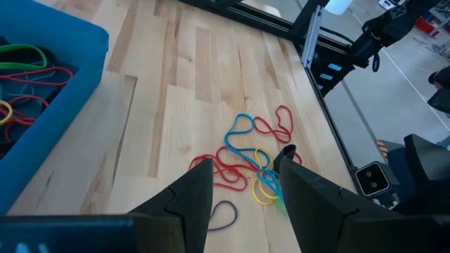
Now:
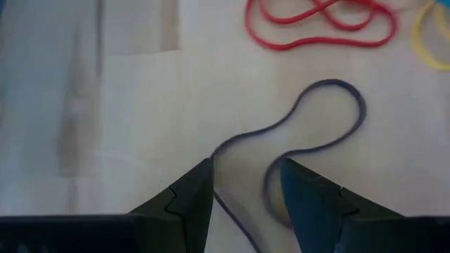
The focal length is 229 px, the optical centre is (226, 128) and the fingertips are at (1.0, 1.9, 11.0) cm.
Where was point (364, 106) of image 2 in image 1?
[237, 213]
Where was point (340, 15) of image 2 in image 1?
[227, 175]
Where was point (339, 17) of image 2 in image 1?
[227, 176]
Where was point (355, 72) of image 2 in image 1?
[232, 199]
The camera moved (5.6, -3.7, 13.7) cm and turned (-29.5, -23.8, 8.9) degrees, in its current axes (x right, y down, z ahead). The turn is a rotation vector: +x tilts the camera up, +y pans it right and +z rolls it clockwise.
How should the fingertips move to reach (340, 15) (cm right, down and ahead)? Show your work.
Match in image 1: (227, 175)
Lens distortion: small
Corrected for the turn = (227, 175) rotated by (29.5, 23.8, -8.9) degrees = (330, 42)
Parallax in y = 42 − 15 = 27 px
Pixels from centre = 42 − 128 = -86 px
Depth = (focal length × move down − pixels from centre × move ahead) / parallax = (229 × (-3.7) − (-86) × 13.7) / 27 = (-847.3 − (-1178.2)) / 27 = 330.9 / 27 = 12.3 cm
Right of the camera ≈ 6.2 cm
Down from the camera ≈ -6.2 cm
Offset = (right, down, depth) − fingertips = (6.2, -6.2, 12.3) − (1.0, 1.9, 11.0) = (5.2, -8.1, 1.3) cm
If I closed now, would that point be between the fingertips? no
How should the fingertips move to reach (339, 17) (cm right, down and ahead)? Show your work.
Match in image 1: (227, 176)
Lens distortion: small
Corrected for the turn = (227, 176) rotated by (29.5, 23.8, -8.9) degrees = (330, 43)
Parallax in y = 43 − 17 = 26 px
Pixels from centre = 43 − 128 = -85 px
Depth = (focal length × move down − pixels from centre × move ahead) / parallax = (229 × (-3.7) − (-85) × 13.7) / 26 = (-847.3 − (-1164.5)) / 26 = 317.2 / 26 = 12.2 cm
Right of the camera = (x − centre x) × depth / focal length = (339 − 226) × 12.2 / 229 = 6.0 cm
Down from the camera = (y − centre y) × depth / focal length = (17 − 128) × 12.2 / 229 = -5.9 cm
Offset = (right, down, depth) − fingertips = (6.0, -5.9, 12.2) − (1.0, 1.9, 11.0) = (5.0, -7.8, 1.2) cm
If I closed now, would that point be between the fingertips? no
